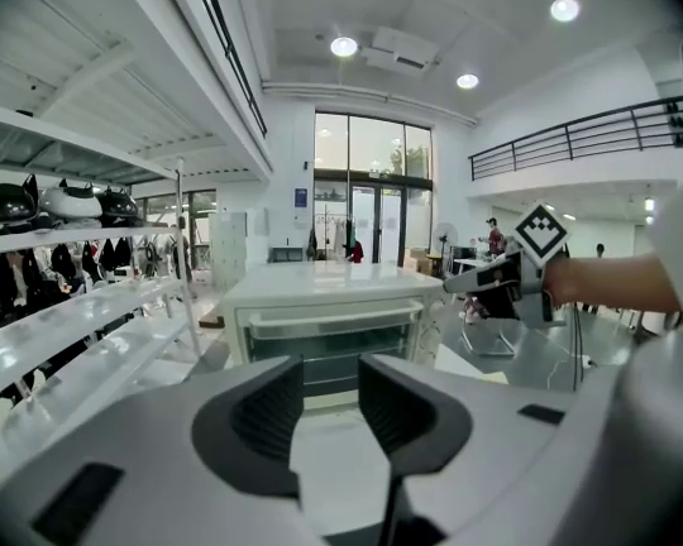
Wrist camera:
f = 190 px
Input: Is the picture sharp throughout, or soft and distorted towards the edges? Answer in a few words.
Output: Soft and distorted towards the edges
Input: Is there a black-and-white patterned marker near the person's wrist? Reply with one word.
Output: Yes
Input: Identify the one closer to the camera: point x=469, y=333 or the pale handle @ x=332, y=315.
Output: The pale handle @ x=332, y=315
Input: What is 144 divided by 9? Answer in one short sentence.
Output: 144 divided by 9 is 16.
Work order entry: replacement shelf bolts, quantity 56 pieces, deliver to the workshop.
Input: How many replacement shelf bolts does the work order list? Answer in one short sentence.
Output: The work order lists 56 pieces.
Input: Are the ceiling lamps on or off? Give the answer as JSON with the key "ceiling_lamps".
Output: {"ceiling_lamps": "on"}
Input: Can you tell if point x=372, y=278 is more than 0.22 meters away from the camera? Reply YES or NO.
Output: YES
